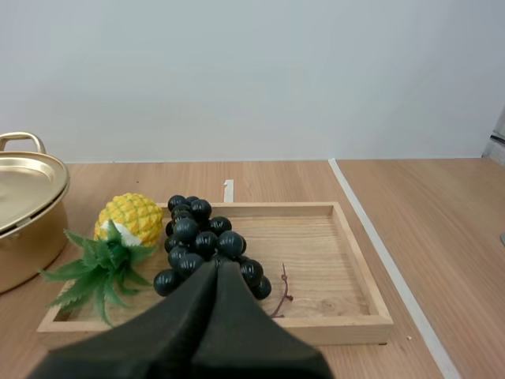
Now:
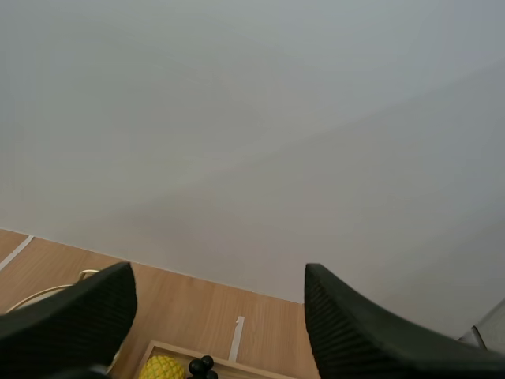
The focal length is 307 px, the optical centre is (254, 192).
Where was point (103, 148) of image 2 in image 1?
out of view
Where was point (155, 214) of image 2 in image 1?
[90, 66]
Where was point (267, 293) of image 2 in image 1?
[254, 158]
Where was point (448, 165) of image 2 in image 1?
out of view
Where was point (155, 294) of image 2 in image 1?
[115, 181]
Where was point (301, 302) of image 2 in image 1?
[298, 159]
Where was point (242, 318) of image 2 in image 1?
[231, 180]
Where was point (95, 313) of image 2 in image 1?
on the gripper
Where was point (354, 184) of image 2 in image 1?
out of view
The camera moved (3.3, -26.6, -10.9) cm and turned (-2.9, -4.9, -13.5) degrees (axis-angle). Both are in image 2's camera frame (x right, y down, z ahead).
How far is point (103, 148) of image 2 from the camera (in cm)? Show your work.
Match in image 1: out of view, so can't triangulate
Depth by eye ≈ 45.3 cm
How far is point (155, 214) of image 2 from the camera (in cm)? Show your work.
Match in image 1: (90, 66)
Lens distortion: small
Corrected for the turn = (90, 66) rotated by (2.9, 4.9, 13.5) degrees = (153, 21)
Shift in y = 21 − 214 = -193 px
Pixels from centre = 21 − 192 = -171 px
Depth = (focal length × move down − pixels from centre × move ahead) / shift = (307 × (-26.6) − (-171) × (-10.9)) / (-193) = (-8166.2 − 1863.9) / (-193) = -10030.1 / (-193) = 52.0 cm
